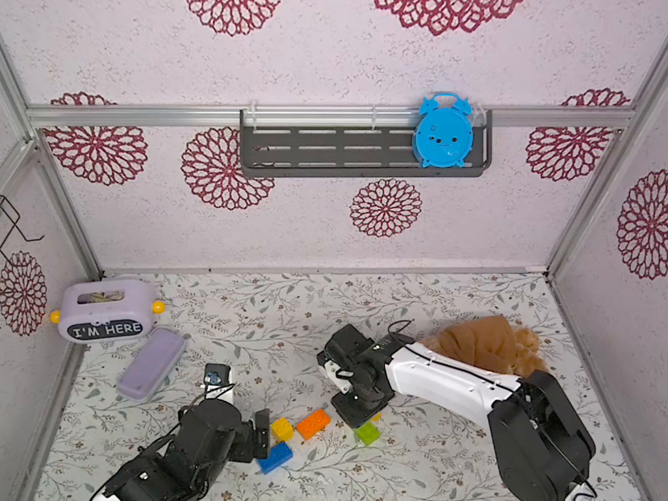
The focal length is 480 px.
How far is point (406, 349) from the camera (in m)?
0.676
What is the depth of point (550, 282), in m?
1.271
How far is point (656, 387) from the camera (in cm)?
93.4
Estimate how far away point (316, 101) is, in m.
0.943
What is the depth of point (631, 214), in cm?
99.9
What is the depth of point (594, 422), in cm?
97.5
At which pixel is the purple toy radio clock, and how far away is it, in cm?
(114, 309), 104.0 cm
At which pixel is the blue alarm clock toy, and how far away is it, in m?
(442, 132), 0.904 m
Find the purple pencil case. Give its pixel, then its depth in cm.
(145, 372), 101.1 cm
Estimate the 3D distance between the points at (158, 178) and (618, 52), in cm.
92.7
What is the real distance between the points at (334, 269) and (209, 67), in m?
0.566
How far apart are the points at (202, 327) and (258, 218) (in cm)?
29.3
